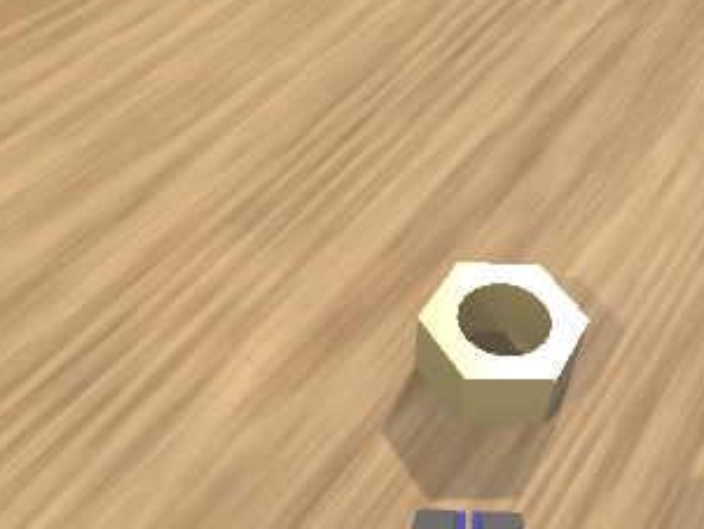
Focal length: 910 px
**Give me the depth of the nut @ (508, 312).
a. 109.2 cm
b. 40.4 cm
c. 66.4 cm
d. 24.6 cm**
d. 24.6 cm

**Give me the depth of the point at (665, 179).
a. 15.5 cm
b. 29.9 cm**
b. 29.9 cm

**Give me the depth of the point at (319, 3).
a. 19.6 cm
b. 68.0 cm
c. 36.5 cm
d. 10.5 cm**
c. 36.5 cm

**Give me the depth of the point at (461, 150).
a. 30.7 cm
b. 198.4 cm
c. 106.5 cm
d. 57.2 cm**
a. 30.7 cm

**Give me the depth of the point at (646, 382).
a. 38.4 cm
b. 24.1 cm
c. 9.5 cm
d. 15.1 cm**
b. 24.1 cm

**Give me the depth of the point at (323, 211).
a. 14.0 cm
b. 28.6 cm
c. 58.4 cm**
b. 28.6 cm

